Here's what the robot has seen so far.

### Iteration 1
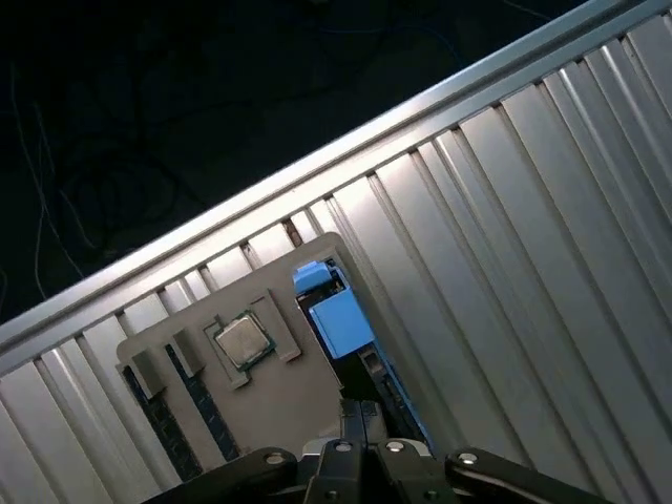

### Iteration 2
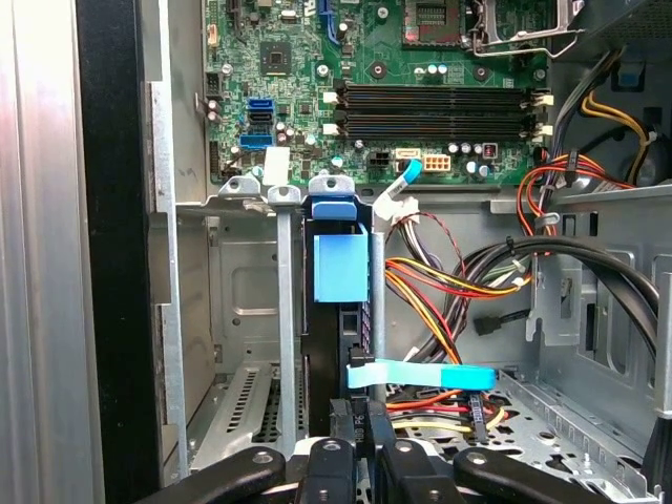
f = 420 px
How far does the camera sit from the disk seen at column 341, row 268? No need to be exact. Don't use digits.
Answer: sixteen centimetres
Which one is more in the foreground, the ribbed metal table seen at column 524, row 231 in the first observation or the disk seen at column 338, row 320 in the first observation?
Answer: the disk
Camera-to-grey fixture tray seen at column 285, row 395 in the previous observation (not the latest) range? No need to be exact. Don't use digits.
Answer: thirty-four centimetres
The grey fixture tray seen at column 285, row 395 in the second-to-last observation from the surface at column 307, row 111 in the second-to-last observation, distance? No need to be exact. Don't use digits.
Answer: ninety-five centimetres
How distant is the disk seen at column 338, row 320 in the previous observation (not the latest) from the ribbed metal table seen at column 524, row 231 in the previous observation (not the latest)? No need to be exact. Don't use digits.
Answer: twenty-three centimetres
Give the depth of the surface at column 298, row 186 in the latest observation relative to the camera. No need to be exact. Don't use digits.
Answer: thirty centimetres
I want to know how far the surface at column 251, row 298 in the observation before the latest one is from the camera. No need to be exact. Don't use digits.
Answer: thirty-three centimetres
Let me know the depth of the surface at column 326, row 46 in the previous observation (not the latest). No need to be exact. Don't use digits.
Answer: one hundred thirteen centimetres
